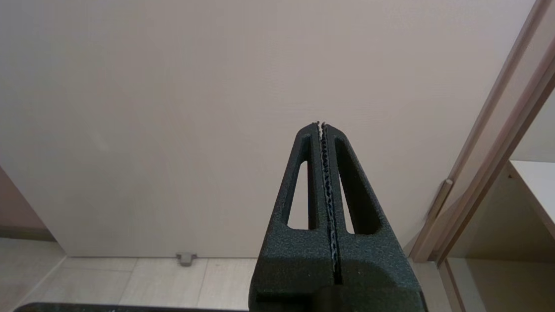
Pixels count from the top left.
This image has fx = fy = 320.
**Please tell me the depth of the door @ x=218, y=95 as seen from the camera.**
About 21.2 inches.

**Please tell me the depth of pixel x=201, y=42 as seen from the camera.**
About 18.9 inches.

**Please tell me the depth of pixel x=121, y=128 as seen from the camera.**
About 23.2 inches.

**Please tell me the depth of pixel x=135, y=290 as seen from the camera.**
About 32.0 inches.

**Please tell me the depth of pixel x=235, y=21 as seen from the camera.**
About 18.0 inches.

